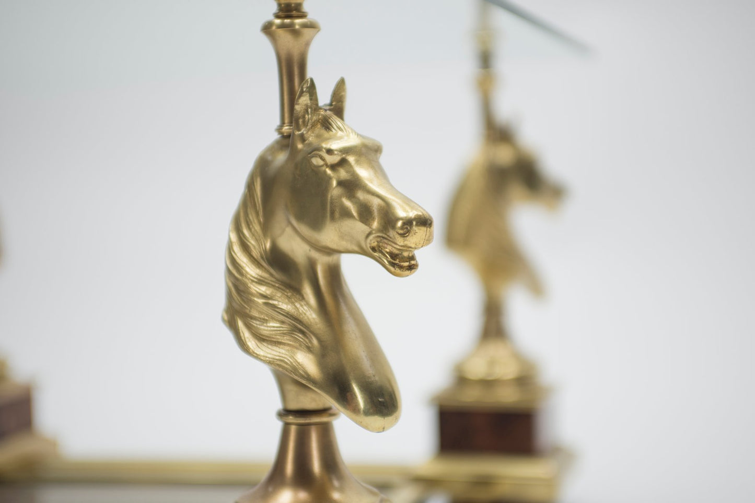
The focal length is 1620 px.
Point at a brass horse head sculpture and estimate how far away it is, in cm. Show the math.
Location: (305, 262)
Edge pixels: (308, 79), (320, 407)
Span in pixels = √((320 − 308)² + (407 − 79)²) = 328 px
Physical span ≈ 13.9 cm
Depth = focal length × physical span / span in pixels = 1620 × 13.9 / 328 = 68.7 cm
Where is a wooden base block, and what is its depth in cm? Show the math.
Location: (492, 431)
Edge pixels: (439, 428), (548, 436)
Span in pixels = √((548 − 439)² + (436 − 428)²) = 109 px
Physical span ≈ 7.6 cm
Depth = focal length × physical span / span in pixels = 1620 × 7.6 / 109 = 113.0 cm
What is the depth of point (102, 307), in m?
1.09
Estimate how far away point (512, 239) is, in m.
1.16
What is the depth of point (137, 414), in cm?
111.6
